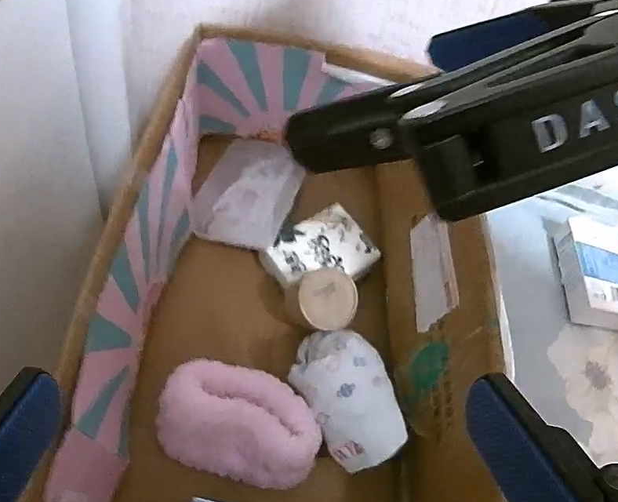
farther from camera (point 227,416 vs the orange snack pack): no orange snack pack in view
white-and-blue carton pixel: 594,275
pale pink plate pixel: no pale pink plate in view
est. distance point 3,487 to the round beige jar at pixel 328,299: 0.211m
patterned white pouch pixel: 355,397
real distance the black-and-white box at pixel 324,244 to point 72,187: 0.185m
